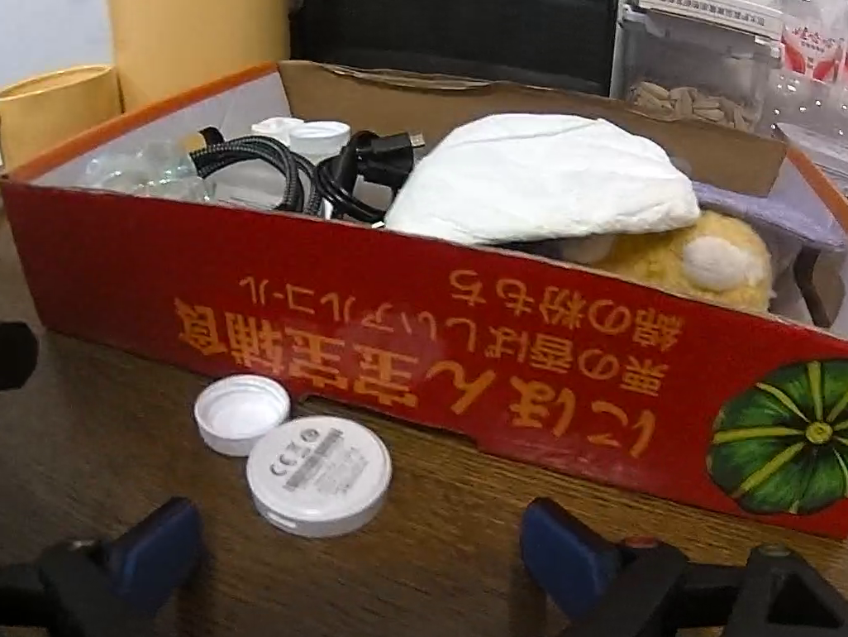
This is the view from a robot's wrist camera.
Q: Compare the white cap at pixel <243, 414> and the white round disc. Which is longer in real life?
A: white round disc
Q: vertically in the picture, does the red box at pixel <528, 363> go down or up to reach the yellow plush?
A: up
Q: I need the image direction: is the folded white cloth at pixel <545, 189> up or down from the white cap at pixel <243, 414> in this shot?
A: up
